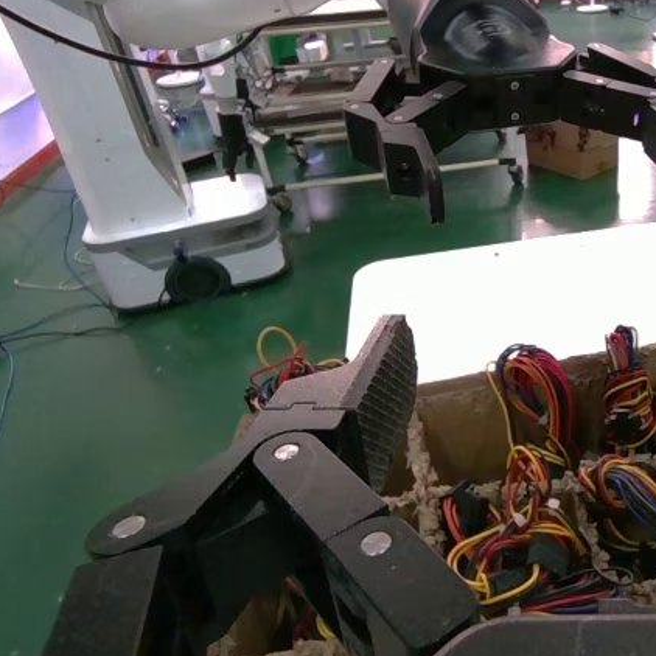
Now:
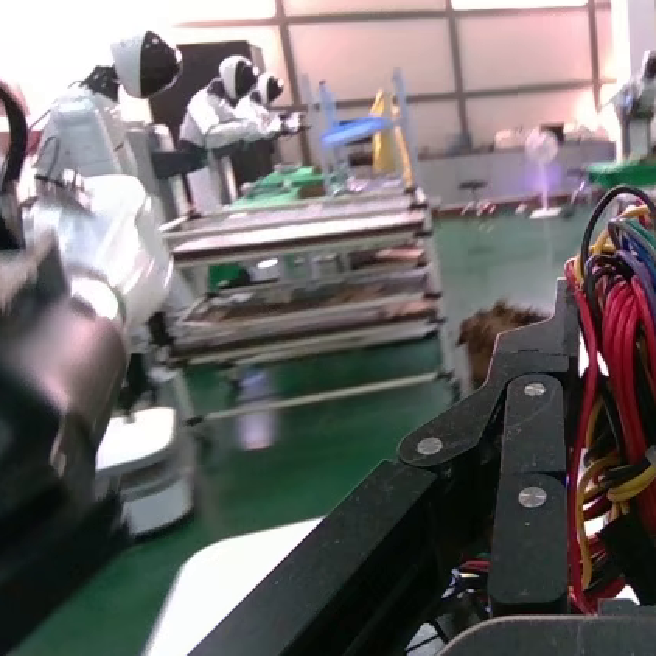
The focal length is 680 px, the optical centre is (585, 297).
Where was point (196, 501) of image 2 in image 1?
[288, 259]
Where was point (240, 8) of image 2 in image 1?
out of view
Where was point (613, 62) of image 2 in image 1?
out of view
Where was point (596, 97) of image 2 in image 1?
out of view
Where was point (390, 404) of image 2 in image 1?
[451, 187]
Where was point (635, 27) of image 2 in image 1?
out of view
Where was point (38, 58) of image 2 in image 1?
out of view
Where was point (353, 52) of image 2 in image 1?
out of view
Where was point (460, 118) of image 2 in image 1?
out of view
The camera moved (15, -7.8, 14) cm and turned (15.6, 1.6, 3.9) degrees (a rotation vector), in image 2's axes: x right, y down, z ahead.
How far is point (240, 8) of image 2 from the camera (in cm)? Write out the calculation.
Match in image 1: out of view, so can't triangulate
Depth ≈ 626.1 cm
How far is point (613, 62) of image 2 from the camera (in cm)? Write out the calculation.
Match in image 1: out of view, so can't triangulate
Depth ≈ 727.6 cm
